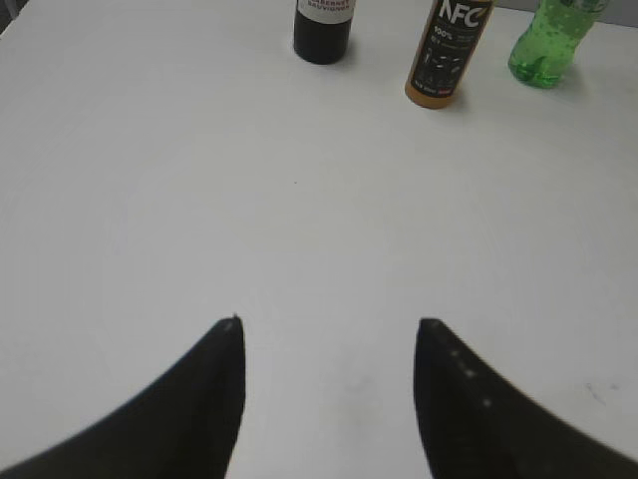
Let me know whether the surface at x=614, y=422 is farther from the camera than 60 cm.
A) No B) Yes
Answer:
A
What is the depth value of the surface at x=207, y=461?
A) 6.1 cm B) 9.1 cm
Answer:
B
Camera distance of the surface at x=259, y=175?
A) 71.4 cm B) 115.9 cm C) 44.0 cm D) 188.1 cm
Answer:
C
